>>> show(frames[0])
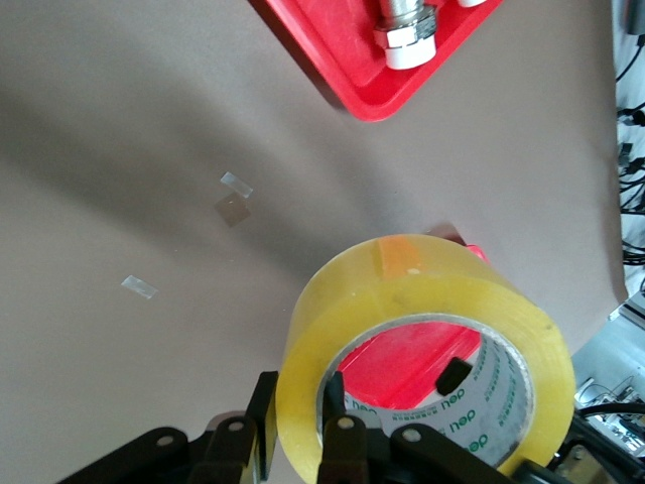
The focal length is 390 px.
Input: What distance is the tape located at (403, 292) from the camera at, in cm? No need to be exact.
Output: The estimated depth of the tape located at (403, 292) from the camera is 13 centimeters.
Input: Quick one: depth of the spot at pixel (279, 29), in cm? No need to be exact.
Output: From the viewpoint of this photo, the spot at pixel (279, 29) is 29 centimeters away.
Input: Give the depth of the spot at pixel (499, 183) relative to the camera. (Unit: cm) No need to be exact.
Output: The distance between the camera and the spot at pixel (499, 183) comes out to 51 centimeters.
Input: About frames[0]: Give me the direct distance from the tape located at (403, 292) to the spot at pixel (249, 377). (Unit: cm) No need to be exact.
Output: The distance of the tape located at (403, 292) from the spot at pixel (249, 377) is about 42 centimeters.
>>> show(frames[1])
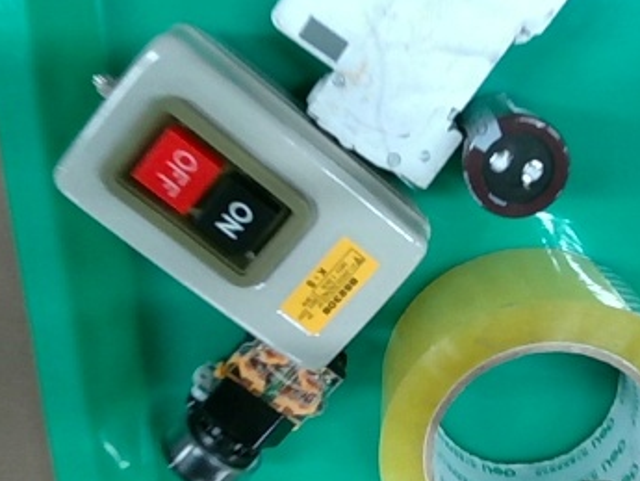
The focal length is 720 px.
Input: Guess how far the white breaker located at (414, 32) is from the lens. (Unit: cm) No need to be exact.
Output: As far as I can tell, the white breaker located at (414, 32) is 20 centimeters from the camera.
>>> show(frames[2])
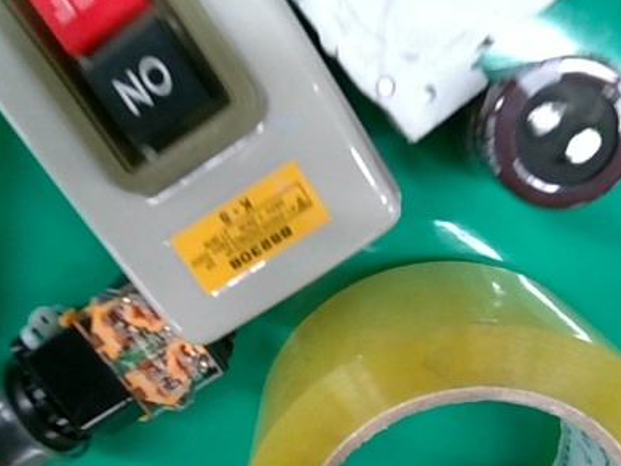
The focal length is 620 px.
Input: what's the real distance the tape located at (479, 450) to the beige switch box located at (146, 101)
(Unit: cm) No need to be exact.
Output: The direct distance between the tape located at (479, 450) and the beige switch box located at (146, 101) works out to 15 centimeters.
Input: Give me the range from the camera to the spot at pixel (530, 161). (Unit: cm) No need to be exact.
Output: The z-distance from the camera to the spot at pixel (530, 161) is 12 centimeters.
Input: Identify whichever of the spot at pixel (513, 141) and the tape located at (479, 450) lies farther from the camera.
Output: Between the spot at pixel (513, 141) and the tape located at (479, 450), the greater distance from the camera belongs to the tape located at (479, 450).
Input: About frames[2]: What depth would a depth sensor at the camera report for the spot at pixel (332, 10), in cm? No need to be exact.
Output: The depth at the spot at pixel (332, 10) is 13 centimeters.
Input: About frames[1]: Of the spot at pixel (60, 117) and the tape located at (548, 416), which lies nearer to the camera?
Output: Between the spot at pixel (60, 117) and the tape located at (548, 416), the one more in the foreground is the spot at pixel (60, 117).
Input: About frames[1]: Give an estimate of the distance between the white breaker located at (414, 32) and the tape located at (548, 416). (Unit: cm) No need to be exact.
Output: A straight line from the white breaker located at (414, 32) to the tape located at (548, 416) would be 16 centimeters long.
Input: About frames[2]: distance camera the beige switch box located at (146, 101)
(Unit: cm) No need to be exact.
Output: The camera sees the beige switch box located at (146, 101) at a depth of 12 centimeters.
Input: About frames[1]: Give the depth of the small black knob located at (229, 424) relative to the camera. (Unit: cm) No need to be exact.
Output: The camera sees the small black knob located at (229, 424) at a depth of 25 centimeters.
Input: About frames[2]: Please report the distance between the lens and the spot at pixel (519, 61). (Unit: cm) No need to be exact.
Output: From the lens, the spot at pixel (519, 61) is about 16 centimeters away.
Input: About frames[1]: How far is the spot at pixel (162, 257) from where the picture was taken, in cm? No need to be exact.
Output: The spot at pixel (162, 257) has a depth from the camera of 21 centimeters.
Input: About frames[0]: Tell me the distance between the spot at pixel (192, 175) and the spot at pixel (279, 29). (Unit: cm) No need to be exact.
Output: The estimated distance from the spot at pixel (279, 29) to the spot at pixel (192, 175) is 13 centimeters.
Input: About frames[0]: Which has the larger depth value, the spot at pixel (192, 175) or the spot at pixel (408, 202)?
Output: Of the spot at pixel (192, 175) and the spot at pixel (408, 202), the one with the larger depth is the spot at pixel (408, 202).
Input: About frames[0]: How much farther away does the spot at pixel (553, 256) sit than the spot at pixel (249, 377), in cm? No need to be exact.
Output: From the viewpoint, the spot at pixel (553, 256) is farther than the spot at pixel (249, 377) by approximately 19 centimeters.
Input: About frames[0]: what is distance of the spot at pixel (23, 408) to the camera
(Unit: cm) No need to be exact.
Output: Relative to the camera, the spot at pixel (23, 408) sits at a depth of 38 centimeters.
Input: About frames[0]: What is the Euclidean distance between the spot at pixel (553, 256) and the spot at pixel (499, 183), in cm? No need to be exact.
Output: The vector from the spot at pixel (553, 256) to the spot at pixel (499, 183) has a length of 27 centimeters.
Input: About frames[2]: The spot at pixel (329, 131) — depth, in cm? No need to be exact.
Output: Along the camera's viewing axis, the spot at pixel (329, 131) is 12 centimeters out.
